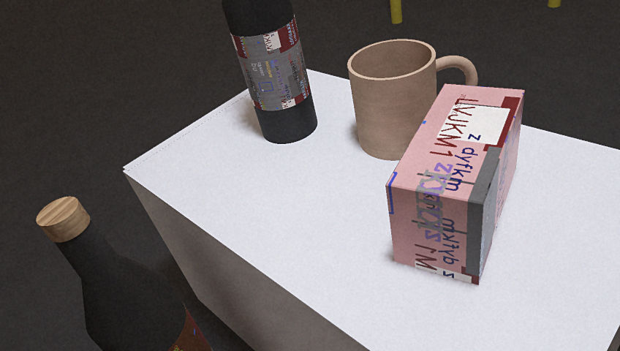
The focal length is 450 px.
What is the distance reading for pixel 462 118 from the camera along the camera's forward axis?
0.307 metres

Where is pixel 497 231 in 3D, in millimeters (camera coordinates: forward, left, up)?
(320, -133, -40)

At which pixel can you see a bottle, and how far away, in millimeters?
(119, 289), 357 millimeters

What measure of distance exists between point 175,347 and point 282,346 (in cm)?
9.8

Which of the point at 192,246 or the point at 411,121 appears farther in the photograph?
the point at 192,246

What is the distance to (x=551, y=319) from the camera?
10.35 inches

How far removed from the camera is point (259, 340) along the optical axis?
49.0 centimetres

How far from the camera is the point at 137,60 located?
1379 mm

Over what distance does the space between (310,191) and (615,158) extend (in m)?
0.243

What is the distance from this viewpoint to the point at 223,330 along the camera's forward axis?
0.575 m

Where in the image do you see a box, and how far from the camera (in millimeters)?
(455,180), 262 millimeters

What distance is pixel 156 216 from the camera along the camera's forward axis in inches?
19.36

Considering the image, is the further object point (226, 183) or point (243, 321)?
point (243, 321)

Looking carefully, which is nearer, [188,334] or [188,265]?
[188,334]

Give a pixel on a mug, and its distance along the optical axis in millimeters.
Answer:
(396,98), 362 millimeters

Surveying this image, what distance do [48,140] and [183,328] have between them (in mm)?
875

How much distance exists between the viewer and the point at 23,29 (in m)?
1.938

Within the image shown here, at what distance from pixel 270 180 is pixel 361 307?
0.162 meters

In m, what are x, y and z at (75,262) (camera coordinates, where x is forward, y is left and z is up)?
(0.336, 0.175, -0.065)

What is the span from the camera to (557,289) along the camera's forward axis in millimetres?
277
